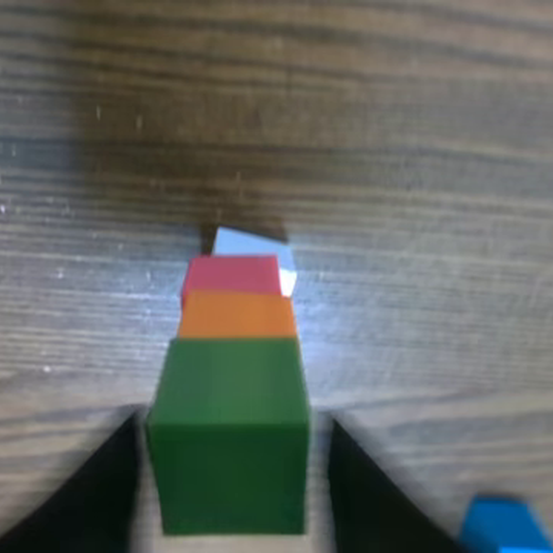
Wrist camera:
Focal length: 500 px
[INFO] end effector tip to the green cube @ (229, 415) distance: 2cm.
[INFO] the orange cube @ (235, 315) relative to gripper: Right: 0cm, then up: 1cm, then forward: 2cm.
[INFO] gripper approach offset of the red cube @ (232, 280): 4cm.
